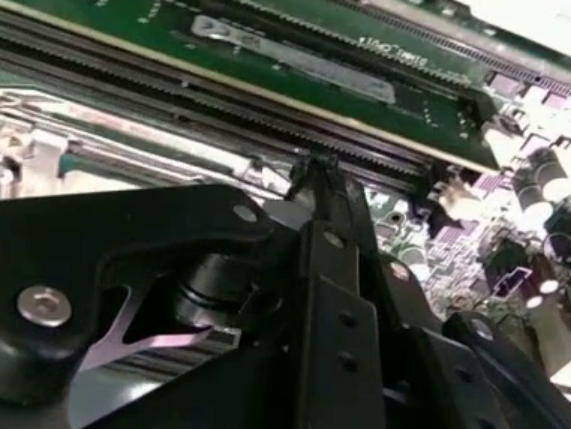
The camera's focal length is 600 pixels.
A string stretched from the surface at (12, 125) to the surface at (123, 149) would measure 1.2 inches.
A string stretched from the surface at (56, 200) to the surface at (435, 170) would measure 4.1 inches.
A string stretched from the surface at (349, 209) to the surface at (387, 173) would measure 1.2 inches.
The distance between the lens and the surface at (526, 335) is 8.2 inches.
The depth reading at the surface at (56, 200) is 3.6 inches.
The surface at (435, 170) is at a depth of 6.4 inches.
